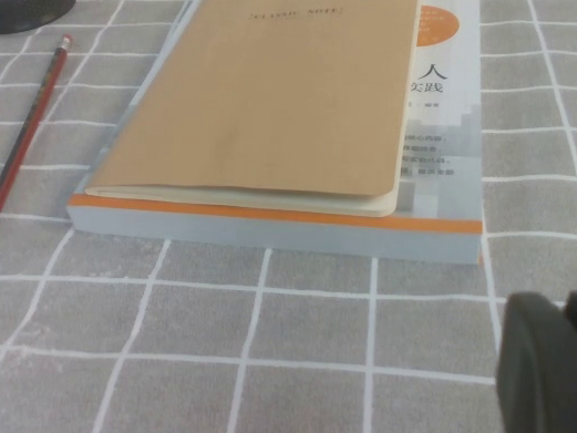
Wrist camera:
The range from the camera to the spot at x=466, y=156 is 31.2 cm.
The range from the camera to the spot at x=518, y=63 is 39.8 cm.
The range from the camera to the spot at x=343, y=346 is 26.0 cm.
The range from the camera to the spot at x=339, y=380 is 24.9 cm.
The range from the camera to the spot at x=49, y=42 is 46.0 cm.
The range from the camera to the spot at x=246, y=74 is 36.0 cm.
